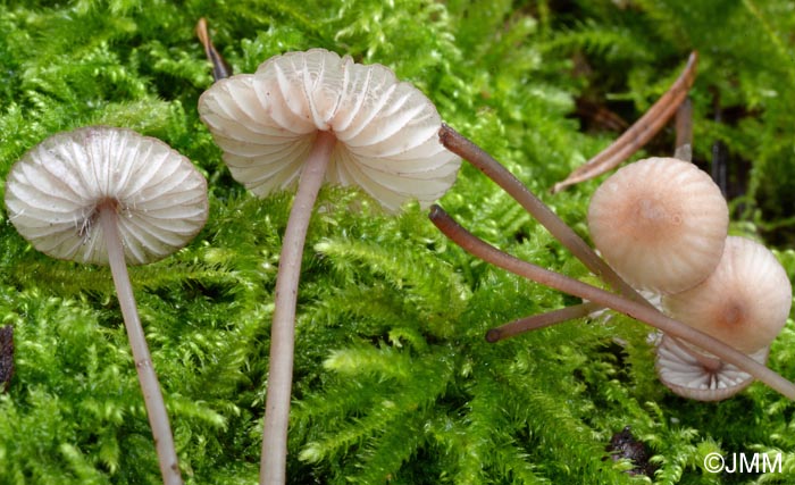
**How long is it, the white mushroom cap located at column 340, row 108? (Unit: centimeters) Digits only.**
1.6

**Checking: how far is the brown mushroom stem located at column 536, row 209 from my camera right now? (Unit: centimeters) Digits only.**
7.3

